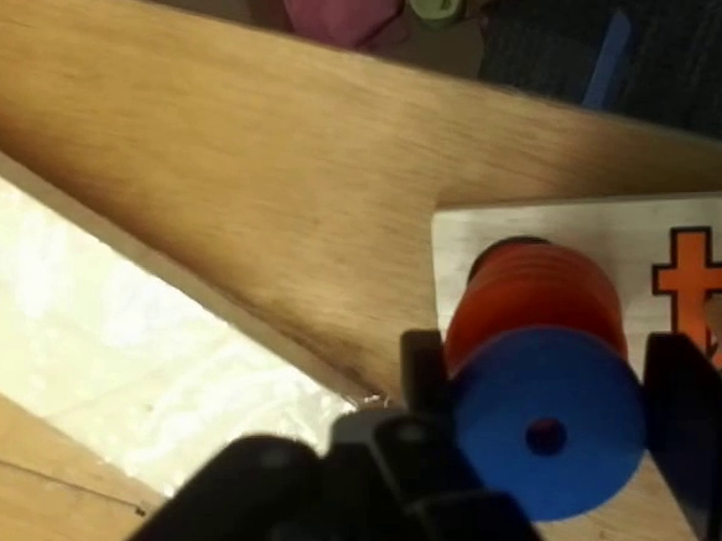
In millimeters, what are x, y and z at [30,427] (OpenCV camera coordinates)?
(-98, 47, 273)

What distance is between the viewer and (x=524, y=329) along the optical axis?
0.16 metres

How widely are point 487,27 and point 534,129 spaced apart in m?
0.86

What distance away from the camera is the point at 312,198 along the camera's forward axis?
23.8 cm

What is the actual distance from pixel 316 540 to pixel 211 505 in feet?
0.05

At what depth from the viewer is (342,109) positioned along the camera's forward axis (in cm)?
23.2

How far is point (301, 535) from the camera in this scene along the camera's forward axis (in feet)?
0.38

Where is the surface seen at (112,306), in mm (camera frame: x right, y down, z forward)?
(-62, 9, 230)

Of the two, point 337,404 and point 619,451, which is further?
point 337,404

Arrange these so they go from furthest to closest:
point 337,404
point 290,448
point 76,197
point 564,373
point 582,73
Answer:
point 582,73, point 76,197, point 337,404, point 564,373, point 290,448

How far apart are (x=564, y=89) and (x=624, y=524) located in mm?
859

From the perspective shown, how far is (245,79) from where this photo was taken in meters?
0.24

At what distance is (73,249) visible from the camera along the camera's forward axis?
8.93 inches

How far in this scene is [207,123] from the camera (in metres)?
0.24

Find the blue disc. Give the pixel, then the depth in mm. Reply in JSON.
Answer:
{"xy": [548, 464], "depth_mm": 161}

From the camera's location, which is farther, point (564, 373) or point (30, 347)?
point (30, 347)

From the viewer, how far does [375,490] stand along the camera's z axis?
0.12 meters
